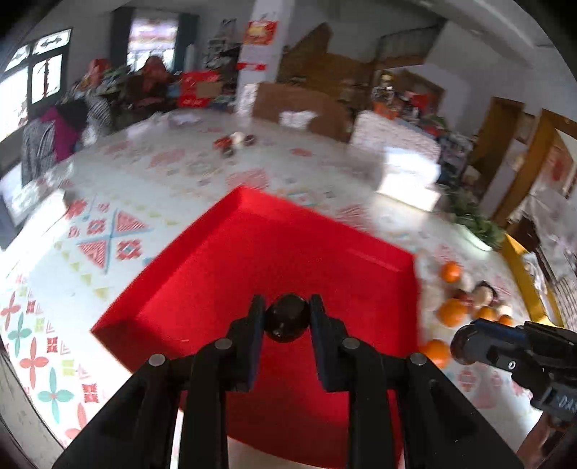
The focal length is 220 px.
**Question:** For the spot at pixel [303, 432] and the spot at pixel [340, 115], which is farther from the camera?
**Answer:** The spot at pixel [340, 115].

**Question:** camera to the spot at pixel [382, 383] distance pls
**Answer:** 0.057 m.

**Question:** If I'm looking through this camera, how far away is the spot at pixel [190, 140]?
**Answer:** 0.449 m.

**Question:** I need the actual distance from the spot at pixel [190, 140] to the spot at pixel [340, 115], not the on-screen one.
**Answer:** 0.635 m.

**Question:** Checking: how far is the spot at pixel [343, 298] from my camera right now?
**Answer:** 0.215 m.

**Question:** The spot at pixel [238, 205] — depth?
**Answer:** 0.280 m.

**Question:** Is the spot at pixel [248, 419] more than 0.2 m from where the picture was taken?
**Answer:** No.

